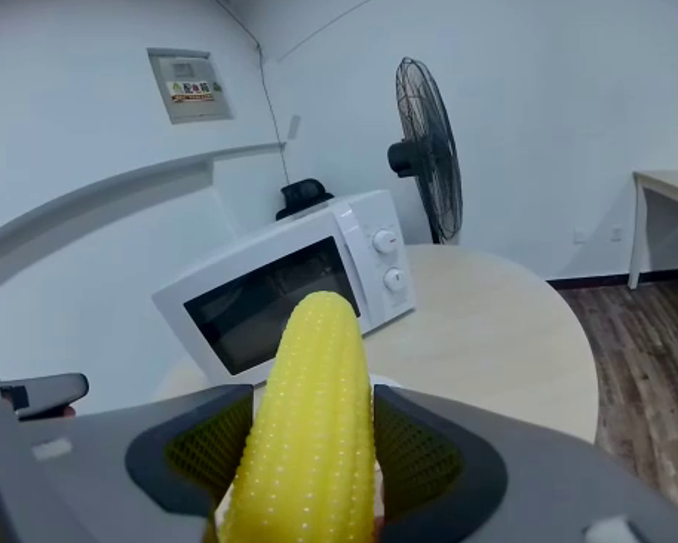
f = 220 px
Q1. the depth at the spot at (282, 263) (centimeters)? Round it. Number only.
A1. 35

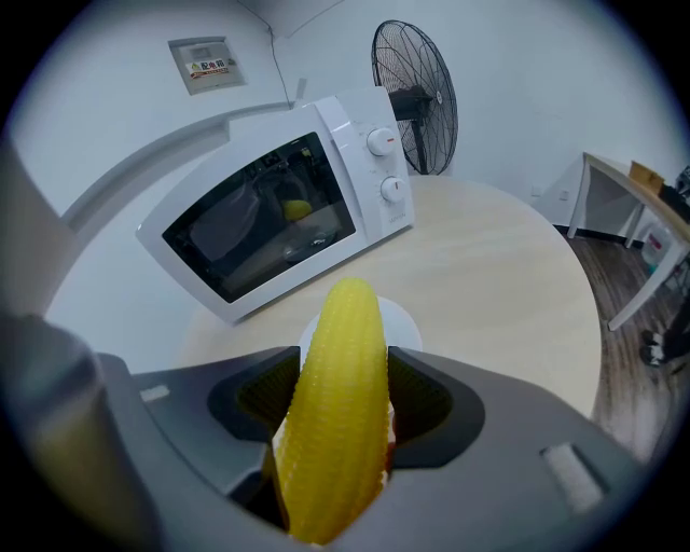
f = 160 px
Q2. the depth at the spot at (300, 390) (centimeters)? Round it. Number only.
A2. 7

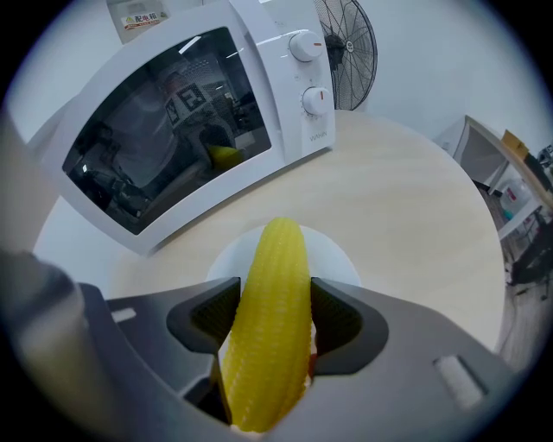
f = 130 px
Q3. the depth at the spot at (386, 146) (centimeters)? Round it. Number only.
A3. 21

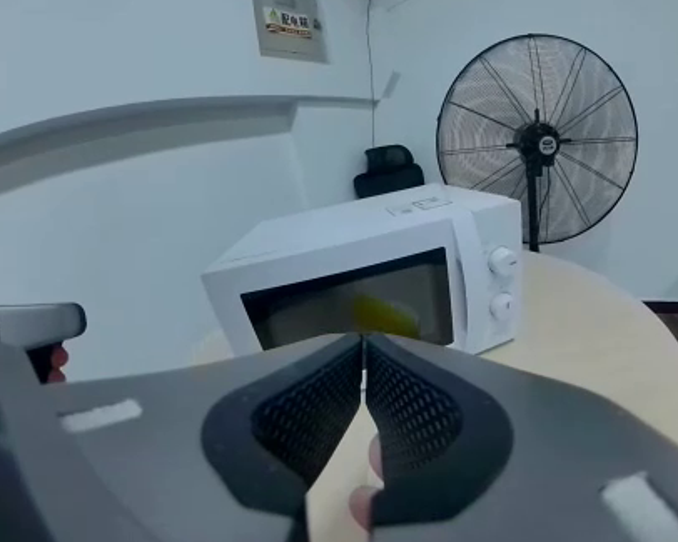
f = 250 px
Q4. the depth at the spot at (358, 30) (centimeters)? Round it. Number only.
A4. 119

